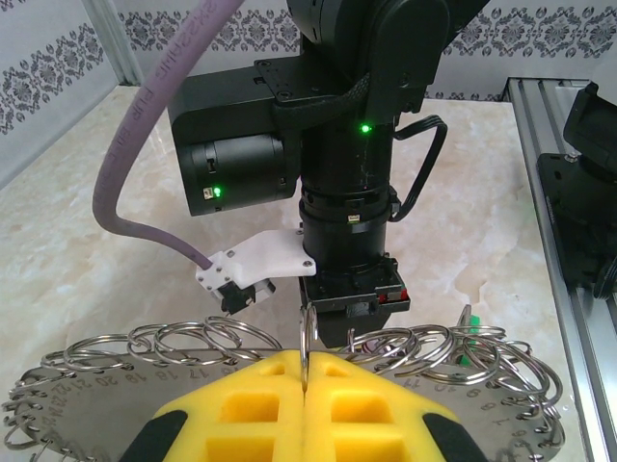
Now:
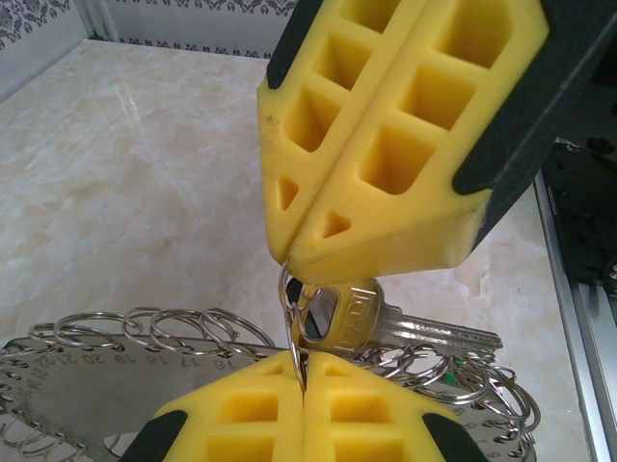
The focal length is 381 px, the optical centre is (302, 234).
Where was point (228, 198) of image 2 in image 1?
[246, 223]
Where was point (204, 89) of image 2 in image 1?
hidden
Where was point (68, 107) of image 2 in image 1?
[104, 148]
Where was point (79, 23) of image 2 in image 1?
[111, 72]
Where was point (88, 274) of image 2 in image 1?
[124, 297]
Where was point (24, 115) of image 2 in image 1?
[67, 159]
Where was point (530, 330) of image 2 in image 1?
[528, 334]
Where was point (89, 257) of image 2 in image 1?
[125, 281]
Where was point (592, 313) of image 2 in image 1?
[589, 315]
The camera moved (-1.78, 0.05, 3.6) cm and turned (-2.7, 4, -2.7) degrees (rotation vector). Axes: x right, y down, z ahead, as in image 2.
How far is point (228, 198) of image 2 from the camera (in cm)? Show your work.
Match in image 1: (246, 223)
Lens distortion: small
Without the rotation = (246, 223) rotated by (2.7, -4, 2.7) degrees = (219, 201)
Shift in x = 219 - 228 = -9 px, too small to triangulate
Depth by eye ≈ 40.8 cm
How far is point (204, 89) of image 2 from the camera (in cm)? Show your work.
Match in image 1: hidden, so can't triangulate
Depth by eye ≈ 54.9 cm
